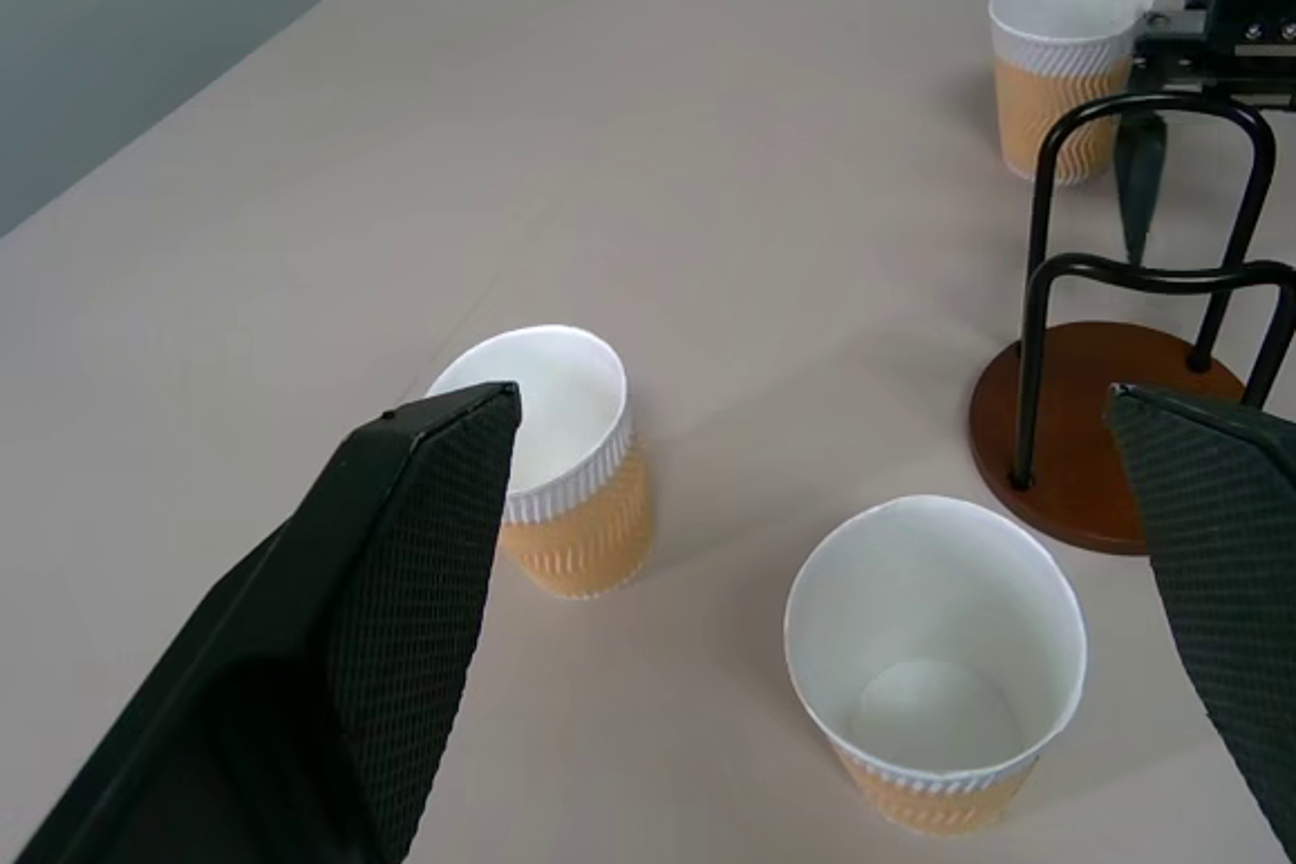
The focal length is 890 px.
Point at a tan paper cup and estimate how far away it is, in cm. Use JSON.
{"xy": [578, 502], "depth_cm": 28.2}
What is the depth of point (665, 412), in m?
0.396
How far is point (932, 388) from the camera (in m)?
0.376
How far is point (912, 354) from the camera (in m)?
0.390
